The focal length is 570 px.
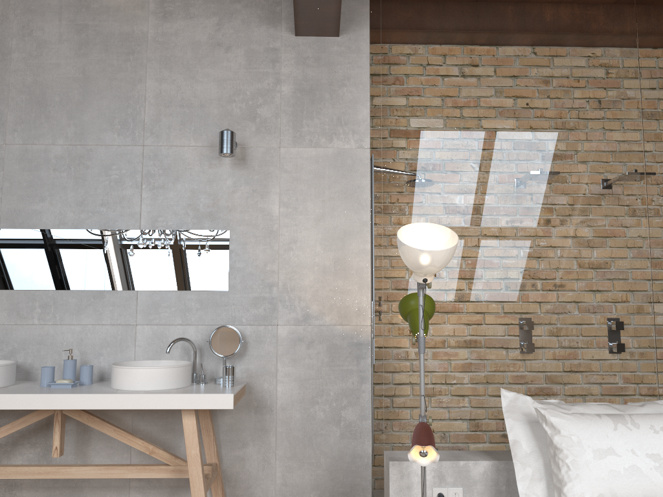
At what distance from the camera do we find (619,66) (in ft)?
10.3

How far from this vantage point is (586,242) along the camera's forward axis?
3.01 metres

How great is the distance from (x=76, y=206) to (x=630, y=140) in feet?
10.7

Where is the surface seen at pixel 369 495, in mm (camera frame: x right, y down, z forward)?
(227, 1483, 3448)

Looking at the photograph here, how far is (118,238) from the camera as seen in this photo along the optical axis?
357cm

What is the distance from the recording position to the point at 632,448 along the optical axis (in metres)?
2.32

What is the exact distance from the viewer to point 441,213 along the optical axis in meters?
3.01

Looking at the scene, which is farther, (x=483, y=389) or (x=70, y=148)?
(x=70, y=148)

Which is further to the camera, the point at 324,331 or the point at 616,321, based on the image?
the point at 324,331

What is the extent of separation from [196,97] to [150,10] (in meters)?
0.67

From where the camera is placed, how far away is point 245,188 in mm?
3635

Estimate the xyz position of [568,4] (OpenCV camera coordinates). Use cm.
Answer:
(131, -135, 316)

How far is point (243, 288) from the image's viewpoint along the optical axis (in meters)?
3.56

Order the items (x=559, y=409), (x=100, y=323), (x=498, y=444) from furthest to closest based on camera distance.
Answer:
(x=100, y=323) → (x=498, y=444) → (x=559, y=409)

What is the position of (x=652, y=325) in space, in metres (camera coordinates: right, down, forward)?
(1.67, 0.40, 2.97)

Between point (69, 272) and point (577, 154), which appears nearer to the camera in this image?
point (577, 154)

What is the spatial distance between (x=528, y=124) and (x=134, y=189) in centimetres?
238

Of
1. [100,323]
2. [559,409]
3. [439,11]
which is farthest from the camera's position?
[100,323]

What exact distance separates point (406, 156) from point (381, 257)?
1141 mm

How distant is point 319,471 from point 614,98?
2.71m

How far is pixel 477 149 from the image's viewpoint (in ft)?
10.0

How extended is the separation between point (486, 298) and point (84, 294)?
2.39 m

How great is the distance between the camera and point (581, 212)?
3.03 meters
